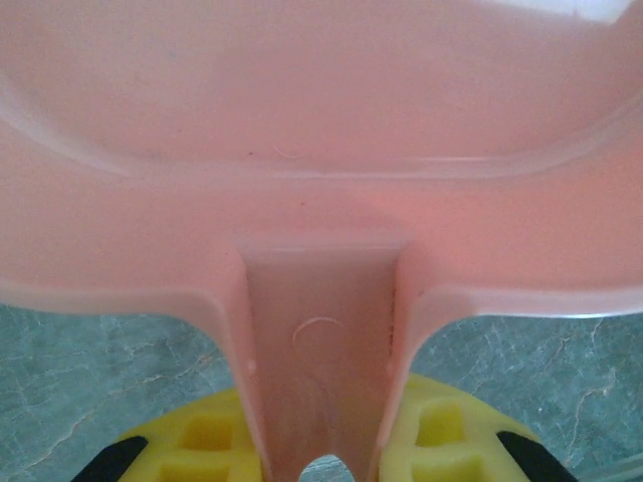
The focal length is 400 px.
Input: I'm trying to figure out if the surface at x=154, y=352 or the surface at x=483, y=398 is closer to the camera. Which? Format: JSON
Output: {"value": "surface at x=154, y=352"}
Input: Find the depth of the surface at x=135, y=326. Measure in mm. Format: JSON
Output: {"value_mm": 313}
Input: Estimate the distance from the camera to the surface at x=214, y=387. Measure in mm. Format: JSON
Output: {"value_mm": 324}
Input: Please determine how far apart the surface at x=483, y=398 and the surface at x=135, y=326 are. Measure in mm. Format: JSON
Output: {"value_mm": 339}
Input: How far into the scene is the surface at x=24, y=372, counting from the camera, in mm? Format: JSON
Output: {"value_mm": 286}
